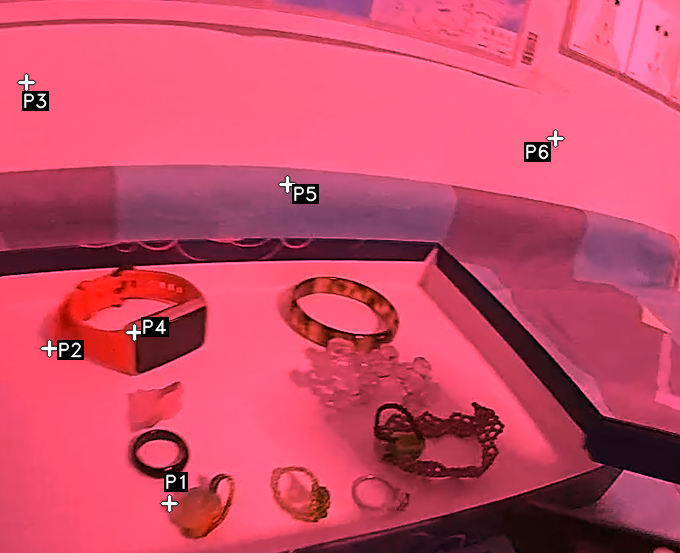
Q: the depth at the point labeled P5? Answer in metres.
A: roughly 0.377 m
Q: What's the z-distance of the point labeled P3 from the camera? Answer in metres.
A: roughly 0.284 m
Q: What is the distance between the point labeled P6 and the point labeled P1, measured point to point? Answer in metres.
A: roughly 0.442 m
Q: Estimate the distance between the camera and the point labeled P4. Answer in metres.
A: roughly 0.219 m
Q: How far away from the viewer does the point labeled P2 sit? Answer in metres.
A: roughly 0.230 m
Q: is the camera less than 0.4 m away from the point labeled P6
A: nope
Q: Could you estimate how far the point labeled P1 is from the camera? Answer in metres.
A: roughly 0.178 m
